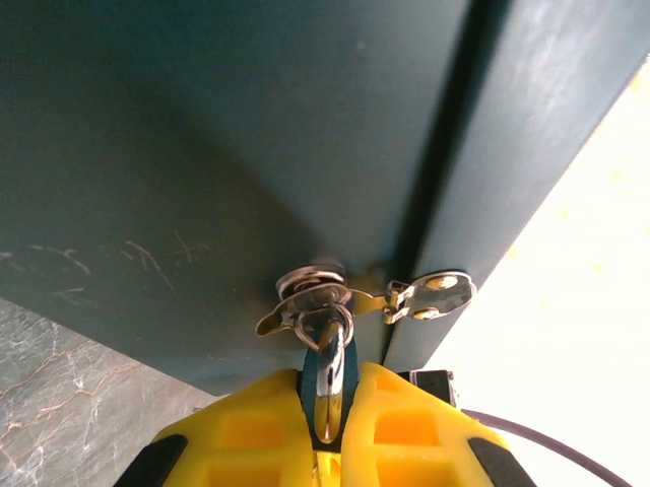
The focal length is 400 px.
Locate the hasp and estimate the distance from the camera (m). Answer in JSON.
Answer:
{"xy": [306, 289], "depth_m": 0.079}

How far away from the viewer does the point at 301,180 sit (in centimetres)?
6.0

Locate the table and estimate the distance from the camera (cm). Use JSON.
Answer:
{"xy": [51, 376], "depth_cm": 13.4}

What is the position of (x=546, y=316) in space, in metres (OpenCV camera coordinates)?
(0.341, 0.108, 0.596)

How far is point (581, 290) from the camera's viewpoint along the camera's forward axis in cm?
59.0

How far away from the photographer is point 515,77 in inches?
1.91

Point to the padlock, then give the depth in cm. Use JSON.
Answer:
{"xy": [328, 360], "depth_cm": 6.7}

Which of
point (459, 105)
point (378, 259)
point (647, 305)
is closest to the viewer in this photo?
point (459, 105)

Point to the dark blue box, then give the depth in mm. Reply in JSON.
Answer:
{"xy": [203, 152], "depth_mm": 55}

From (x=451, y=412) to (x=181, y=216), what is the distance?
5.7 centimetres

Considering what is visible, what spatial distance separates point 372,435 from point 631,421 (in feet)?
2.310

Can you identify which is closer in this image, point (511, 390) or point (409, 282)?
point (409, 282)

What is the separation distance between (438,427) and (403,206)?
1.46 inches

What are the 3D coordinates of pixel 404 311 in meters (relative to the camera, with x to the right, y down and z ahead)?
(0.020, 0.016, 0.092)

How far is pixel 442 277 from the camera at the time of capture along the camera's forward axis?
0.084 m

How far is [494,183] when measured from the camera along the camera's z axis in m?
0.064

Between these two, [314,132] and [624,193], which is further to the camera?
[624,193]

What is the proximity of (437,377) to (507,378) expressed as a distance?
18.46 inches

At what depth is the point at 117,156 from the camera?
54 millimetres

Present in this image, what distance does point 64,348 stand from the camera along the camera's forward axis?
13.7 cm

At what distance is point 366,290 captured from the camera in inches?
3.47
